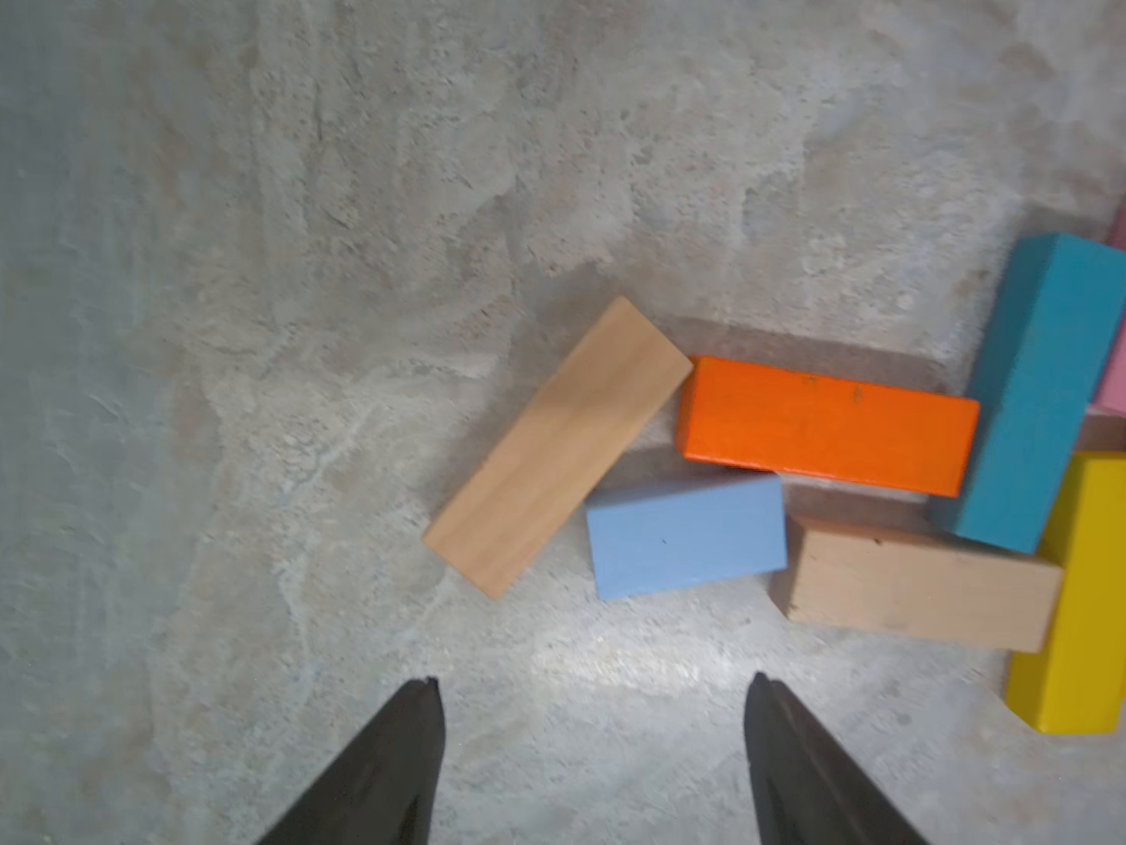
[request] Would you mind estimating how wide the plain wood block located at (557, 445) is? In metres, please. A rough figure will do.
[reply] That'd be about 0.03 m.
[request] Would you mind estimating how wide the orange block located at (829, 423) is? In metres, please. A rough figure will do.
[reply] That'd be about 0.03 m.
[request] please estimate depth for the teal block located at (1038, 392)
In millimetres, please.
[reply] Roughly 156 mm from the viewpoint.
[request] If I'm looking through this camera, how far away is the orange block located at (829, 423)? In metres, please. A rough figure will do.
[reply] Roughly 0.15 m from the viewpoint.
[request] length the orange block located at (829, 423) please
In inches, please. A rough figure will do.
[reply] 4 in, roughly.
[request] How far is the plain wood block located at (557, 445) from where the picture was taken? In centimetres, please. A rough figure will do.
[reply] Looks like 15 cm.
